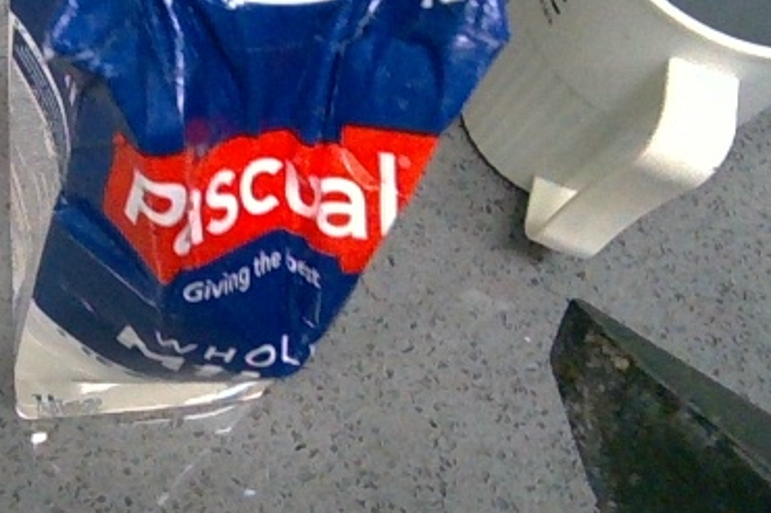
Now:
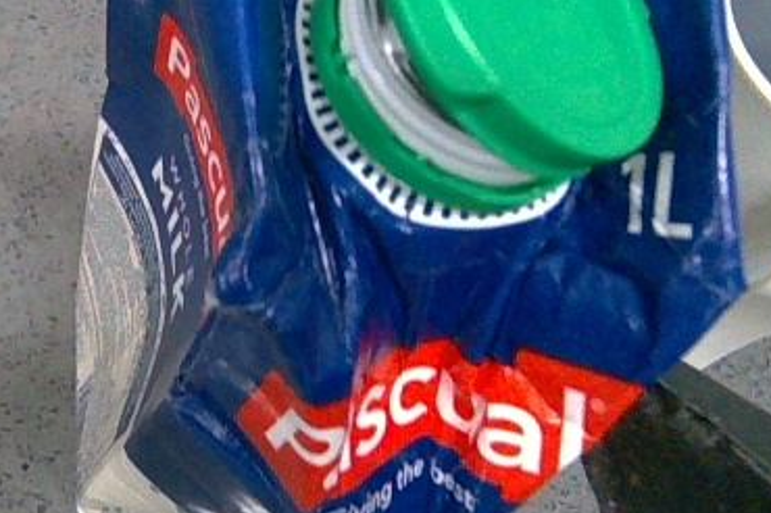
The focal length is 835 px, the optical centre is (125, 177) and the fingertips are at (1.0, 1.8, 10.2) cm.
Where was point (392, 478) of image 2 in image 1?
[249, 264]
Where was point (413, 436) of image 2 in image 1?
[268, 228]
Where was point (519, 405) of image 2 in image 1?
[346, 176]
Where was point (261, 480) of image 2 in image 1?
[129, 266]
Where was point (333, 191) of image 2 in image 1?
out of view
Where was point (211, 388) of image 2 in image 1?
[84, 189]
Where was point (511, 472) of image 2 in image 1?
[345, 241]
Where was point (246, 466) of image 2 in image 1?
[117, 256]
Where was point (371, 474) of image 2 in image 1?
[227, 254]
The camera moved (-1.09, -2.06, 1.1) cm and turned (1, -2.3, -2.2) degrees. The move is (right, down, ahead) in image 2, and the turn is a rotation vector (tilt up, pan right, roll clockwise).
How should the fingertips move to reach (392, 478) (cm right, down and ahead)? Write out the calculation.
In image 1: (249, 264)
Lens distortion: small
Corrected for the turn = (249, 264) rotated by (-1, 2.3, 2.2) degrees = (280, 285)
Shift in y = 285 - 478 = -193 px
Pixels from centre = 285 - 177 = 108 px
Depth = (focal length * move down - pixels from centre * move ahead) / shift = (835 * (-2.06) - 108 * 1.1) / (-193) = (-1720.1 - 118.8) / (-193) = -1838.9 / (-193) = 9.5 cm
Right of the camera = (x - centre x) * depth / focal length = (392 - 125) * 9.5 / 835 = 3.0 cm
Down from the camera = (y - centre y) * depth / focal length = (478 - 177) * 9.5 / 835 = 3.4 cm
From the fingertips = (right, down, depth) - fingertips = (3.0, 3.4, 9.5) - (1.0, 1.8, 10.2) = (2.0, 1.6, -0.7) cm
Between the fingers? maybe
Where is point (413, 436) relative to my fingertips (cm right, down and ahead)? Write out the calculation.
In image 1: (268, 228)
Lens distortion: small
Corrected for the turn = (268, 228) rotated by (-1, 2.3, 2.2) degrees = (301, 249)
Shift in y = 249 - 436 = -187 px
Pixels from centre = 249 - 177 = 72 px
Depth = (focal length * move down - pixels from centre * move ahead) / shift = (835 * (-2.06) - 72 * 1.1) / (-187) = (-1720.1 - 79.2) / (-187) = -1799.3 / (-187) = 9.6 cm
Right of the camera = (x - centre x) * depth / focal length = (413 - 125) * 9.6 / 835 = 3.3 cm
Down from the camera = (y - centre y) * depth / focal length = (436 - 177) * 9.6 / 835 = 3.0 cm
From the fingertips = (right, down, depth) - fingertips = (3.3, 3.0, 9.6) - (1.0, 1.8, 10.2) = (2.3, 1.2, -0.6) cm
Between the fingers? maybe
